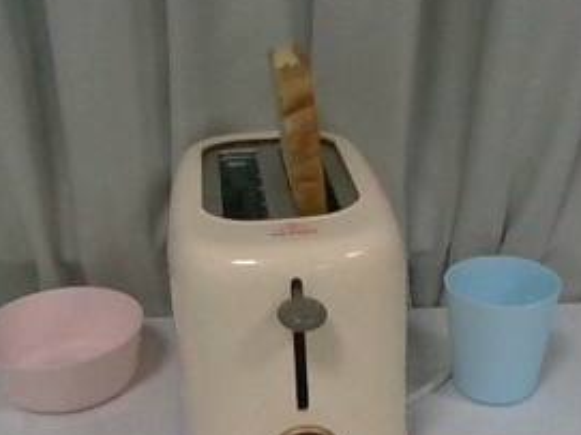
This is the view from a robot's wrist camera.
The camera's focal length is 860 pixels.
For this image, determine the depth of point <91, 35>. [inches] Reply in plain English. The camera is separated from point <91, 35> by 23.3 inches.
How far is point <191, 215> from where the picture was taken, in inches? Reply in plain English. Seen from the camera, point <191, 215> lies at a depth of 18.9 inches.
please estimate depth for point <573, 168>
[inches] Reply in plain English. Measured from the camera, point <573, 168> is 25.4 inches away.
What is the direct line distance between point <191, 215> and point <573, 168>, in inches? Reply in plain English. The segment joining point <191, 215> and point <573, 168> has a length of 12.4 inches.
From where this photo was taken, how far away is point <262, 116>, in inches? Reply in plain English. The distance between the lens and point <262, 116> is 24.5 inches.
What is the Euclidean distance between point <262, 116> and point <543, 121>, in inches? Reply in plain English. The 3D distance between point <262, 116> and point <543, 121> comes to 7.9 inches.
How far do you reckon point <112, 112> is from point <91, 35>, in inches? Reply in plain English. The real-world distance between point <112, 112> and point <91, 35> is approximately 2.1 inches.
